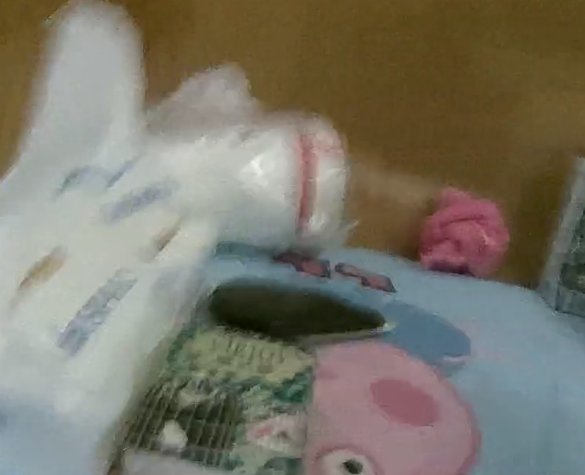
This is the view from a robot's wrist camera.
Q1. Tell me the distance from the camera to the green patterned tissue pack at (224, 417). (in inches) Answer in JSON.
A1. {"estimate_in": 6.8}

Q2. The blue cartoon-pig tablecloth at (554, 408) and the spot at pixel (552, 320): distance, in inches? Answer in JSON.
A2. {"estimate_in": 5.0}

Q3. How far away from the viewer does the pink soft ball at (464, 228) sit, in inches? Answer in JSON.
A3. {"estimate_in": 15.7}

Q4. Is it the spot at pixel (552, 320) or the blue cartoon-pig tablecloth at (554, 408) that's farther from the camera? Answer in JSON.
A4. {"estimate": "spot at pixel (552, 320)"}

Q5. Range to the white tissue pack at (37, 315), in inches? Answer in JSON.
A5. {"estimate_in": 5.9}

Q6. Estimate the distance between the camera and the spot at pixel (341, 45). (in inches) Answer in JSON.
A6. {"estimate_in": 16.7}

Q7. What's the z-distance of the spot at pixel (582, 356) from the camera, in inches? Answer in JSON.
A7. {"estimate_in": 12.8}

